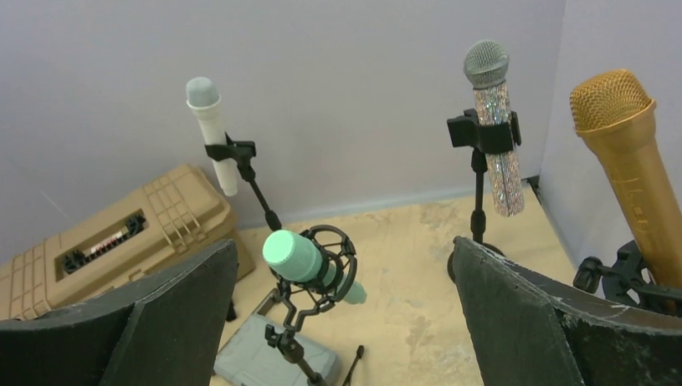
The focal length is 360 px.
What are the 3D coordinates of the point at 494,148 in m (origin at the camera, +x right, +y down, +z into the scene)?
(0.193, -0.056, 0.453)

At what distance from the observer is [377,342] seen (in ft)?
2.04

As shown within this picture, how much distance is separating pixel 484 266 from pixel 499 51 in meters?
0.37

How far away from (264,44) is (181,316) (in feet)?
2.10

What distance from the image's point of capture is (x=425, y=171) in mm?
822

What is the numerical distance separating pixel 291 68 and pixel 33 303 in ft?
1.92

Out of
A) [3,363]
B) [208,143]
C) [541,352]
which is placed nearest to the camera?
[3,363]

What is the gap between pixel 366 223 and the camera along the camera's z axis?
2.757 ft

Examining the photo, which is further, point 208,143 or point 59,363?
point 208,143

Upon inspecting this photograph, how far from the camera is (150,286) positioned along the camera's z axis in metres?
0.09

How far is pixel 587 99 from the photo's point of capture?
0.25 m

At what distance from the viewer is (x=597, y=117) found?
0.817ft

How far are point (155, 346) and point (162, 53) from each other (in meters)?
0.72

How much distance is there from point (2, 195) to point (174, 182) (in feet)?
1.42

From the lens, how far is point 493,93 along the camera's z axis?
0.42m

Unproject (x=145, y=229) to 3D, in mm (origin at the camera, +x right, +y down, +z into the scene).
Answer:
(-356, 66, 660)

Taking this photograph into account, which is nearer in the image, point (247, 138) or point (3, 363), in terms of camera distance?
point (3, 363)

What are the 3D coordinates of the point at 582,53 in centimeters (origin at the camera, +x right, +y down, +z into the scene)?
(37.7, -21.8, 56.2)

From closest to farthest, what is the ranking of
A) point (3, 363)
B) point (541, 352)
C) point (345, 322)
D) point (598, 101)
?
point (3, 363) → point (541, 352) → point (598, 101) → point (345, 322)

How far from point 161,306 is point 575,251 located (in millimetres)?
759

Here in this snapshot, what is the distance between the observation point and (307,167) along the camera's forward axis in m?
0.83

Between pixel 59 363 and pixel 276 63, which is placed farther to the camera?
pixel 276 63

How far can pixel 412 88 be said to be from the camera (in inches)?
27.45
